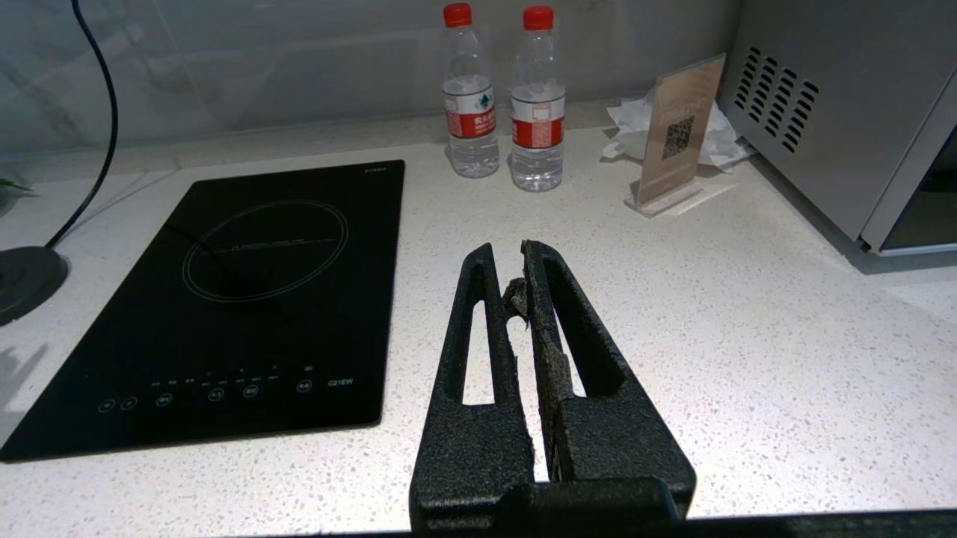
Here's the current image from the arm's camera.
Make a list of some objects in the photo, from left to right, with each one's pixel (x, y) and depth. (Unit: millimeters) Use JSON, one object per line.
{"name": "black induction cooktop", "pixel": [261, 305], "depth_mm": 495}
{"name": "clear plastic water bottle", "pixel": [467, 89], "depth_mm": 588}
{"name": "clear plastic water bottle", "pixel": [538, 90], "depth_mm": 550}
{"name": "acrylic QR code stand", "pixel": [684, 98], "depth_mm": 508}
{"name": "white crumpled tissue", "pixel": [721, 149], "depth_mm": 625}
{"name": "silver microwave oven", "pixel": [854, 102], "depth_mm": 462}

